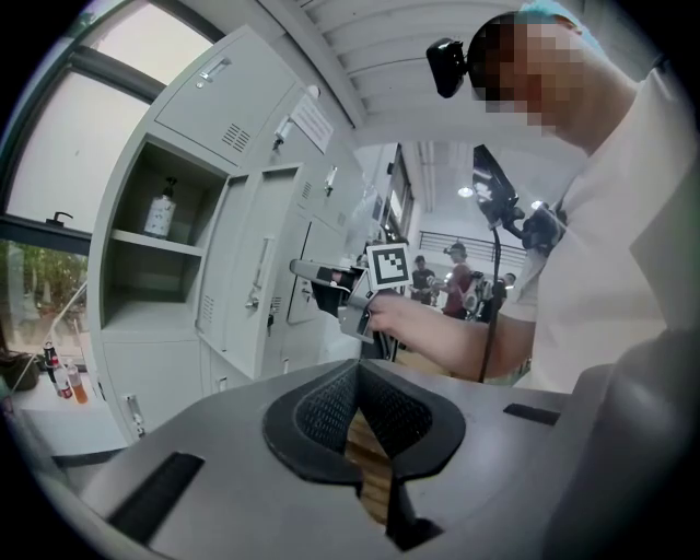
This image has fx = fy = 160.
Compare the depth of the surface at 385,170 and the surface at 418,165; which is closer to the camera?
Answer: the surface at 385,170
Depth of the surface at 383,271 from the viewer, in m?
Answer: About 0.24 m.
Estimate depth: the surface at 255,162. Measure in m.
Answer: Its depth is about 0.38 m.
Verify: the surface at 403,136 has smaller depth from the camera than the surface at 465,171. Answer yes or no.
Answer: yes
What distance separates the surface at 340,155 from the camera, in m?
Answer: I'd estimate 0.69 m.
